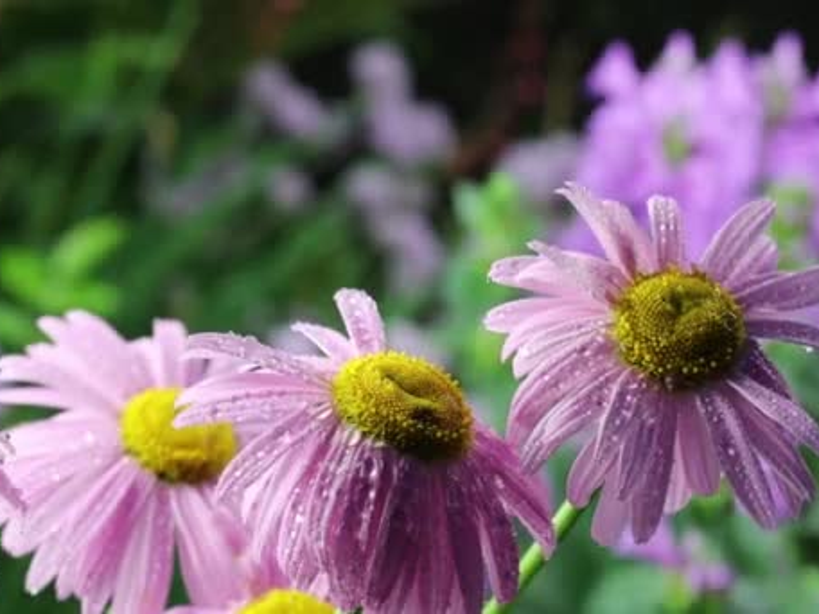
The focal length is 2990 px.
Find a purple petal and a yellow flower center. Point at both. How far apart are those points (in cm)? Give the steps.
Purple petal: pixel (739, 458), depth ≈ 51.2 cm
Yellow flower center: pixel (405, 404), depth ≈ 50.2 cm
Gap across the image ≈ 5.8 cm
Depth gap = 51.2 - 50.2 = 1.0 cm
Distance = sqrt(gap across the image^2 + depth gap^2) = sqrt(5.8^2 + 1.0^2) = 5.9 cm
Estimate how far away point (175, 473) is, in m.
0.549
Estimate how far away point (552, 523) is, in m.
0.517
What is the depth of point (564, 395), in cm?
51.1
